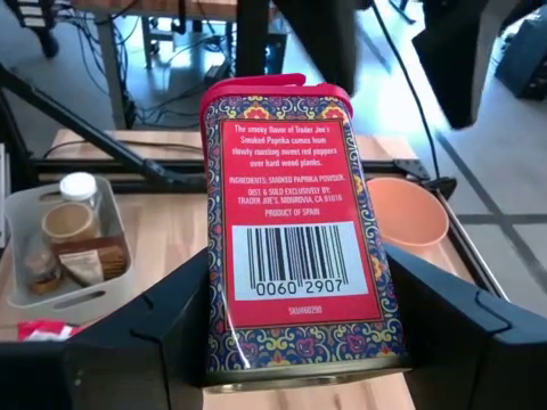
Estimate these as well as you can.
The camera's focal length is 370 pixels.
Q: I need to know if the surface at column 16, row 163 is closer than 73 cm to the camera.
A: yes
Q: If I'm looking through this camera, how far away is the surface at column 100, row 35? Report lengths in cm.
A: 141.5 cm
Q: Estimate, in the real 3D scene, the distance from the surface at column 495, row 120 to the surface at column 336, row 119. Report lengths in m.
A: 3.269 m
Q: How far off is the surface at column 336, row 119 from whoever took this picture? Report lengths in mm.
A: 104 mm
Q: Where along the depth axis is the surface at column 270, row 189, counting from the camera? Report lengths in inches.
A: 3.6 in
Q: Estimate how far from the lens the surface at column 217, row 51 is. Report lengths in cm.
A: 282.9 cm
